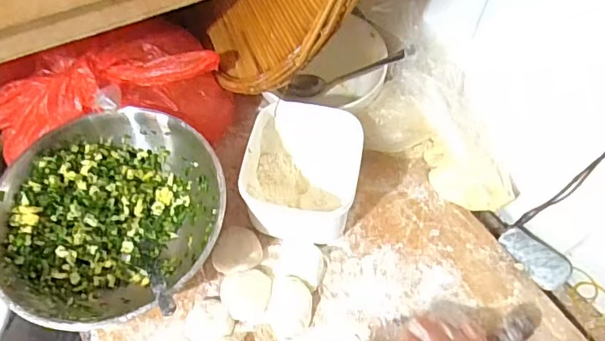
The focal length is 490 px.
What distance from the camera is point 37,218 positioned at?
48.6 cm

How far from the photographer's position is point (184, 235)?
52.7cm

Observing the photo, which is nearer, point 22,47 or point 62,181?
point 22,47

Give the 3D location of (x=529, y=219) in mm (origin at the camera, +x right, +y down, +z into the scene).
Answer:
(244, 52, 530)

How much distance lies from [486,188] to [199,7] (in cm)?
38.9

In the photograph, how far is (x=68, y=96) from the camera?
19.85 inches

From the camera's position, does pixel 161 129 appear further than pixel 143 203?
No

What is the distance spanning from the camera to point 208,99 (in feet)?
1.817

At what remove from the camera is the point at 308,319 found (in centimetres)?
48.2

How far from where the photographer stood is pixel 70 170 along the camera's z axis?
0.512m

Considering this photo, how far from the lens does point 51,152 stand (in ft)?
1.671

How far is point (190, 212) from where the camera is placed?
0.535m

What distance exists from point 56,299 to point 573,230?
0.509 meters

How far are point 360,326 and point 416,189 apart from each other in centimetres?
17.0

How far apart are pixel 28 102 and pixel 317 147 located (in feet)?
1.007

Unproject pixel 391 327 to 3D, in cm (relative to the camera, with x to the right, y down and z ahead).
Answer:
(8.8, 15.5, 48.4)

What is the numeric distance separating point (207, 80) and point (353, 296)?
282 millimetres

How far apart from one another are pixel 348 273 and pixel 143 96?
287mm

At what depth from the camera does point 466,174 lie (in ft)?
1.741

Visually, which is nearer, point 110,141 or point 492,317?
point 492,317

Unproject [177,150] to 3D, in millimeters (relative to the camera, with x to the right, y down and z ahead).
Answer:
(-135, -22, 533)
